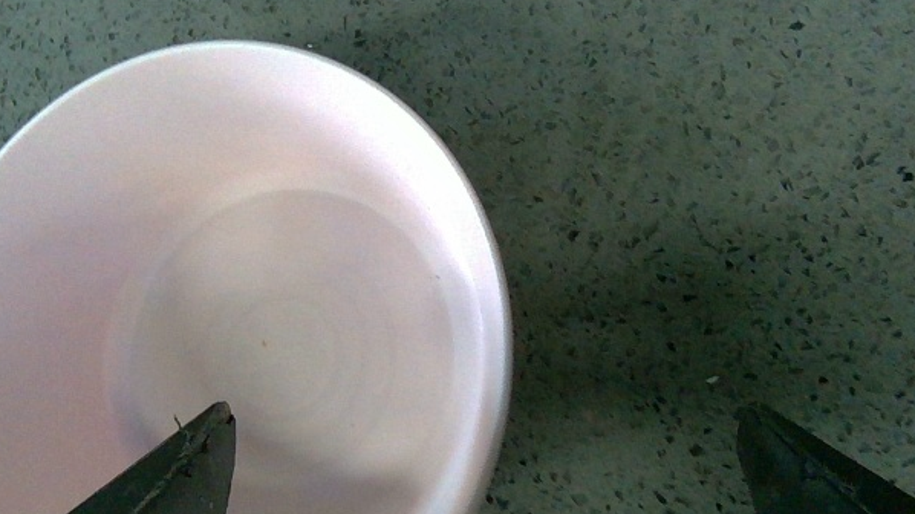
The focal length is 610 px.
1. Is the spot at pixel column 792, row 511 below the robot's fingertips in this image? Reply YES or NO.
YES
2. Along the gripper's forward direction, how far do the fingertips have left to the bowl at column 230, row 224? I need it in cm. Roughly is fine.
approximately 7 cm
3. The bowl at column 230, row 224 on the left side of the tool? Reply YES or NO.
YES
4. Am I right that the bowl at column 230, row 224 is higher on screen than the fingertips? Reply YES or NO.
YES
